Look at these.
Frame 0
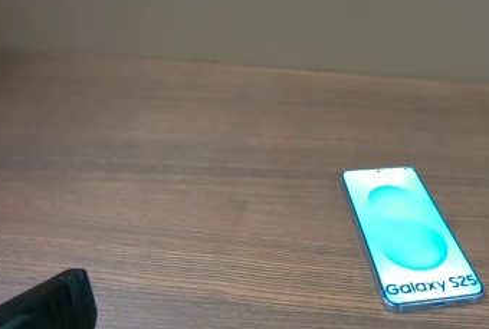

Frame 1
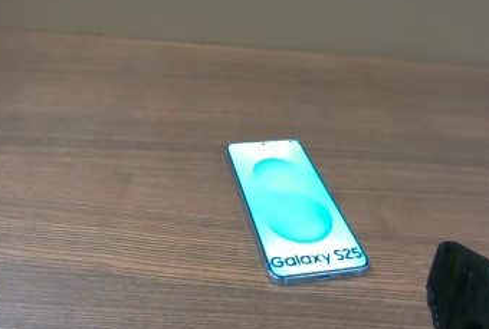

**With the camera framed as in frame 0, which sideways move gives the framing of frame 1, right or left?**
Right.

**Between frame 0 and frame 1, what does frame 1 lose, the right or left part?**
Left.

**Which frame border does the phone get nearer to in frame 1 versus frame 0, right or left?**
Left.

